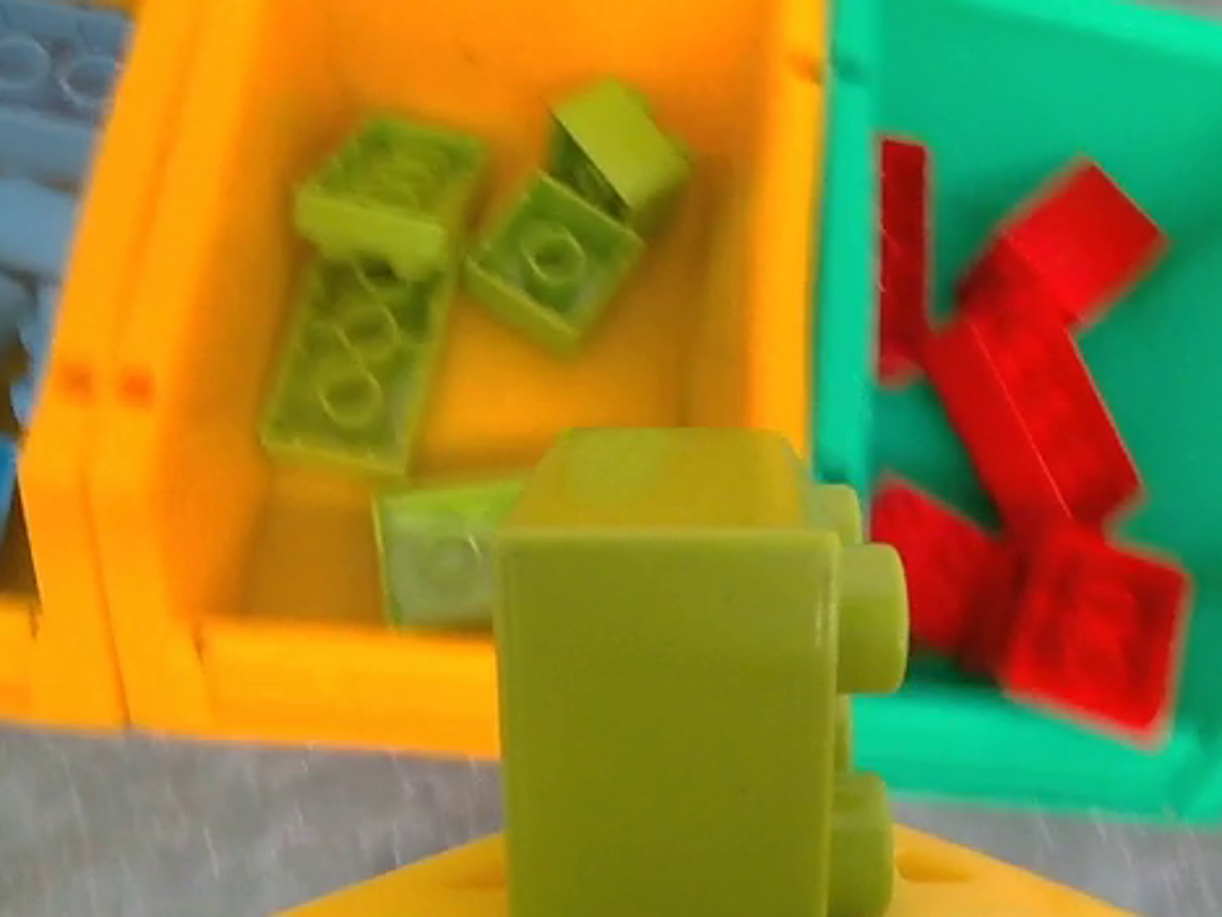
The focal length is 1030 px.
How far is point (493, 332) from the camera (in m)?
0.263
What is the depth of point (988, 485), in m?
0.260
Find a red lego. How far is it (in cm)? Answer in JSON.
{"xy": [1082, 240], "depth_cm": 26.5}
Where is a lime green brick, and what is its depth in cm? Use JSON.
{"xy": [556, 256], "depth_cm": 25.2}
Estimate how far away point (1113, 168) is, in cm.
27.0
